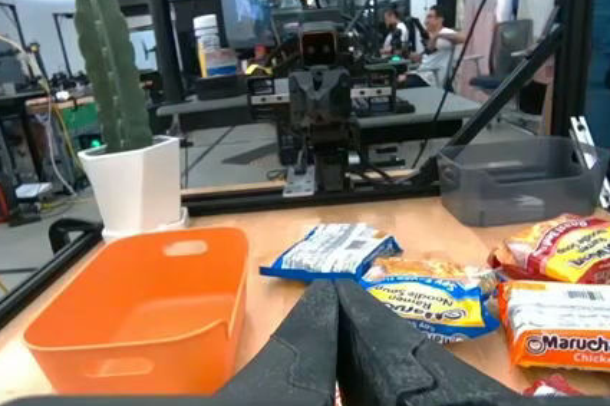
With 20 cm more along my pointing direction, would I still be short of the orange bin located at (125, 320)? Format: JSON
Answer: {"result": true}
With 50 cm more along my pointing direction, would I still be short of the blue Maruchan soy sauce packet located at (434, 301)? Format: JSON
Answer: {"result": false}
lateral/vertical alignment correction for the orange bin located at (125, 320)
Measure in cm. No need to be exact. Format: JSON Use signs: + is right and down.
Answer: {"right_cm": -18, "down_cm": 19}
Should you shift left or right to be lined up with the blue Maruchan soy sauce packet located at (434, 301)? Format: JSON
Answer: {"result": "right"}
